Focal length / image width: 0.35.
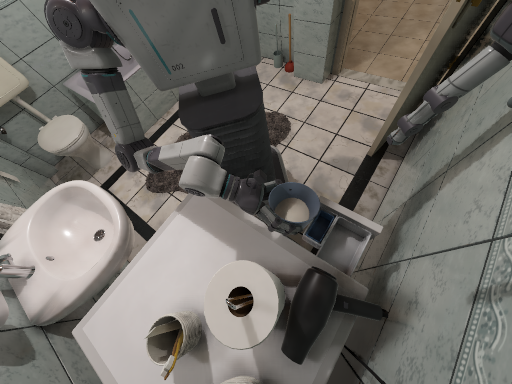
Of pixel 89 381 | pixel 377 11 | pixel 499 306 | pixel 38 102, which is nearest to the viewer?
pixel 499 306

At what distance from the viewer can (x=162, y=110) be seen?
213.0 centimetres

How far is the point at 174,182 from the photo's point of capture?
1.721 metres

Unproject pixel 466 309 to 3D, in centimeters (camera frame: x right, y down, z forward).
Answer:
(32.0, 17.9, 29.7)

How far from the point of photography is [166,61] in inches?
21.48

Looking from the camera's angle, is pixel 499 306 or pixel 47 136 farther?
pixel 47 136

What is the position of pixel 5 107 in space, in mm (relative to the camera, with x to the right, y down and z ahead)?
(-2137, -721, 1668)

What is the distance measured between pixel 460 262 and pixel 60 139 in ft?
7.811

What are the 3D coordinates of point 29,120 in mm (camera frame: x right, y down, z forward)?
(-2102, -663, 1814)

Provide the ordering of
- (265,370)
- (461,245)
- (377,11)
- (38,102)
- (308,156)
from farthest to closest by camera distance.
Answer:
(377,11) > (38,102) > (308,156) > (265,370) > (461,245)

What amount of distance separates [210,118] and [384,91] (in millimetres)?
1842

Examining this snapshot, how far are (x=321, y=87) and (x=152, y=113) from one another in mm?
1755

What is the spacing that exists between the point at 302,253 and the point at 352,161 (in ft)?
4.125

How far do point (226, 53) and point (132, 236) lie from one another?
760mm

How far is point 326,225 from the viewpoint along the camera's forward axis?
0.638 m

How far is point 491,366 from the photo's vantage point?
22.7 cm

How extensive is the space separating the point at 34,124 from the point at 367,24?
3.634m

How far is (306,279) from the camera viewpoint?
1.425 feet

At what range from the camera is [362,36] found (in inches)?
85.32

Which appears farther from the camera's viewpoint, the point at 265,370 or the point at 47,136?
the point at 47,136

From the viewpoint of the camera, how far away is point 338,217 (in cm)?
58.8

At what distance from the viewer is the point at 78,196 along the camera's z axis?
2.968ft

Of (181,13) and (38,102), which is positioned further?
(38,102)
